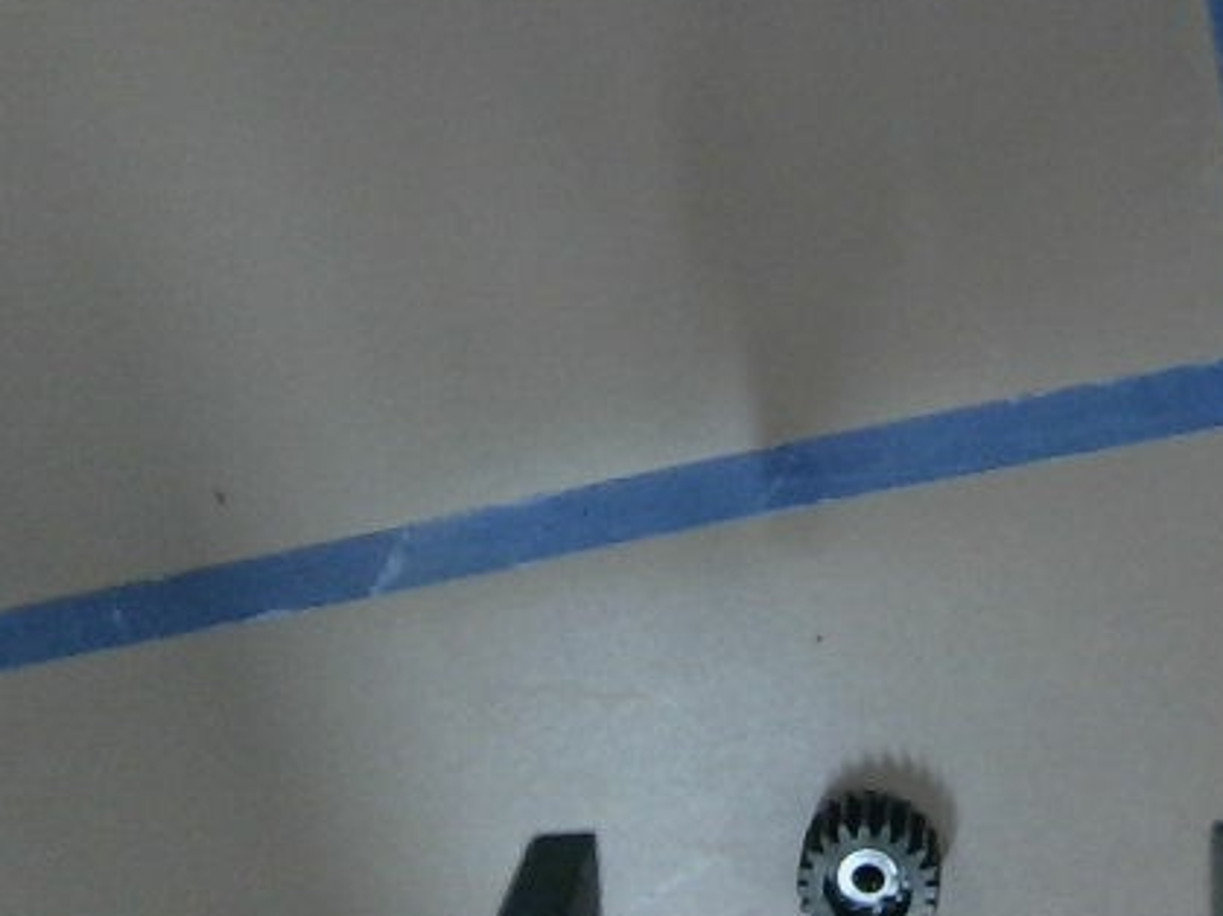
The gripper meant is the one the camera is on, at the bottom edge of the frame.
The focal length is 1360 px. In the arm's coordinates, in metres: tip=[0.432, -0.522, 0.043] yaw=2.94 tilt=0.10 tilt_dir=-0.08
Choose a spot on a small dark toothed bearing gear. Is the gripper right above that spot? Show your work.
Small dark toothed bearing gear: at (868, 853)
Where the gripper would land: (911, 732)
Offset right in the picture ≈ -0.006 m
Offset up in the picture ≈ -0.019 m
Picture right, in the arm's axes = (cos(yaw), sin(yaw)) = (cos(2.94), sin(2.94)) = (-0.980, 0.200)
Picture up, in the arm's axes = (-sin(yaw), cos(yaw)) = (-0.200, -0.980)
Move = offset right * picture right + offset up * picture up = -0.006 * (-0.980, 0.200) + (-0.019) * (-0.200, -0.980) = (0.010, 0.017) m
Goal = tip + move = (0.432, -0.522) + (0.010, 0.017) = (0.442, -0.505) m
Length of the move = sqrt(0.010^2 + 0.017^2) = 0.01972 m
Lined up (within 0.02 m)? 0.01972 < 0.02, so yes
